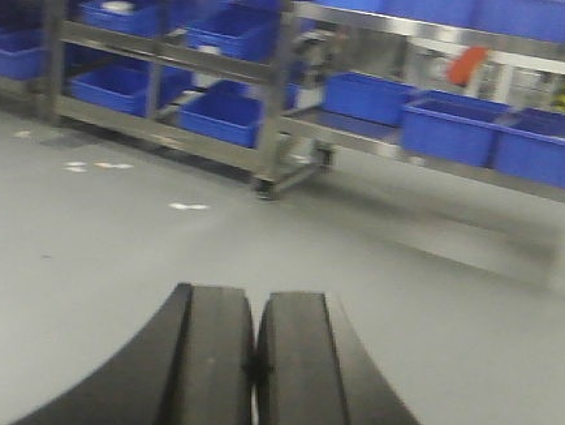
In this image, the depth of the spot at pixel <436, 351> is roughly 1.98 m.
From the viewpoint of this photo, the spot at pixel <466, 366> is 1.93 m away.
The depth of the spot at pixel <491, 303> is 2.21 m.
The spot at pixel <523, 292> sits 2.26 m from the camera.
